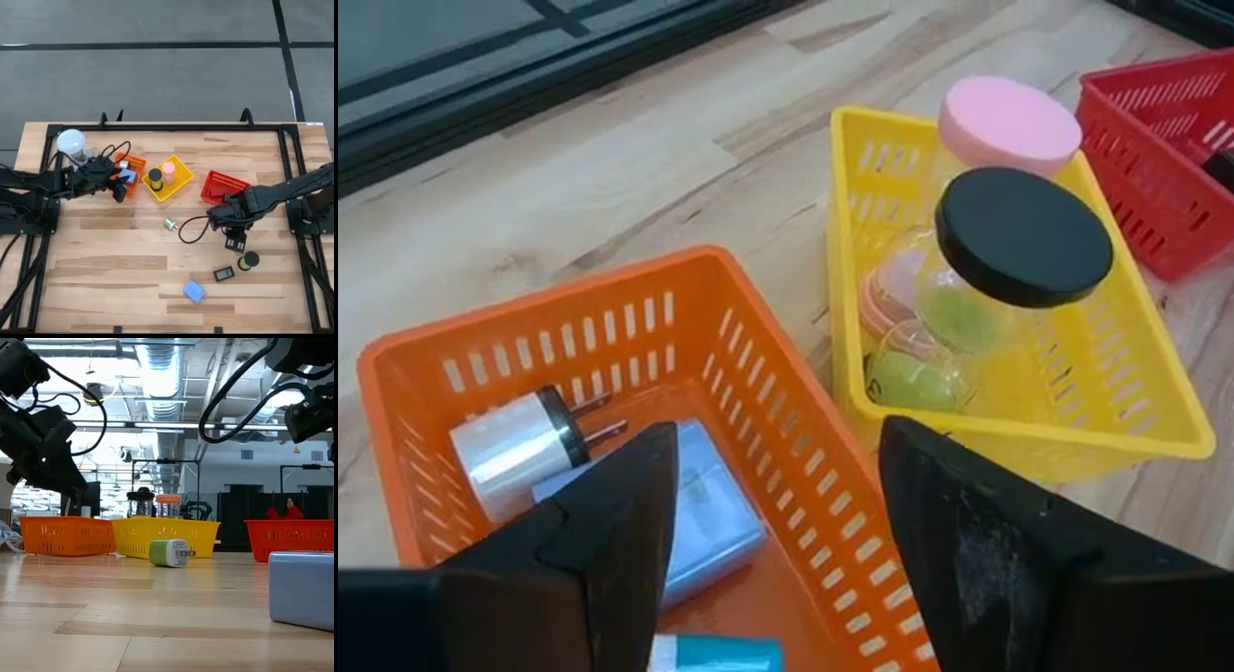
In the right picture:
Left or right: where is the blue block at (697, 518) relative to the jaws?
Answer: Left.
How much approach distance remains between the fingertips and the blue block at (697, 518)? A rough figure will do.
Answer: 0.05 meters.
